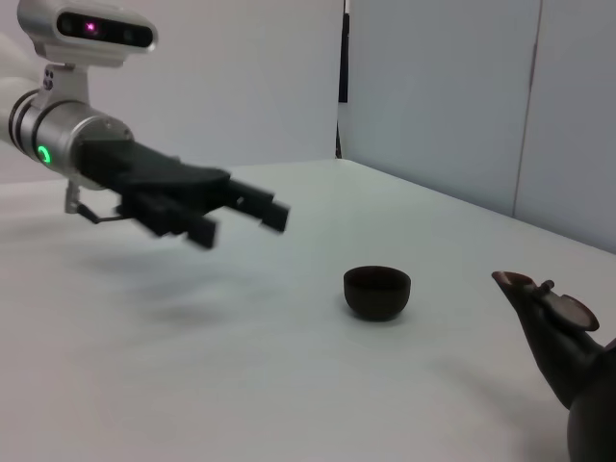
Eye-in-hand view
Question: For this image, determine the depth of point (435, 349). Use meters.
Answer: 0.400m.

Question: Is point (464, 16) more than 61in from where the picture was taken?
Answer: No.

